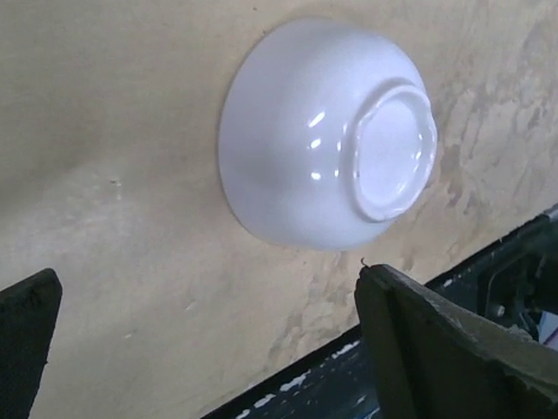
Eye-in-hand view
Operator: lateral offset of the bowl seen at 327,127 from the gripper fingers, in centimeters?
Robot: right 4.0 centimeters
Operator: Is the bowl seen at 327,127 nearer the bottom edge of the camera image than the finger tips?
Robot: no
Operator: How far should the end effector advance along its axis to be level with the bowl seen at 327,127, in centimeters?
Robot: 7.0 centimeters
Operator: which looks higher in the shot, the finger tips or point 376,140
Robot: point 376,140
